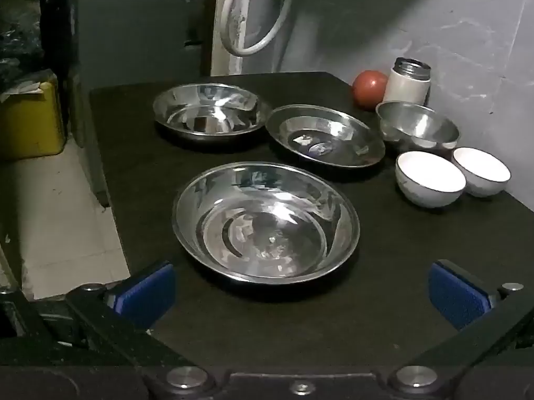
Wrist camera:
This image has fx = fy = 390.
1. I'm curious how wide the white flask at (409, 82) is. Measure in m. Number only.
0.066
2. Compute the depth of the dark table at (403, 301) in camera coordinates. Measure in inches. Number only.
12.2
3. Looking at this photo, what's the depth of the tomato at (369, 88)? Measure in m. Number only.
0.626
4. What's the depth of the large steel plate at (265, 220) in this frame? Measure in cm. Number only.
36.0
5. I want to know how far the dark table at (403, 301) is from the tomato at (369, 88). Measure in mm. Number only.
402
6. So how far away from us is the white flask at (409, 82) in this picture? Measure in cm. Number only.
56.5
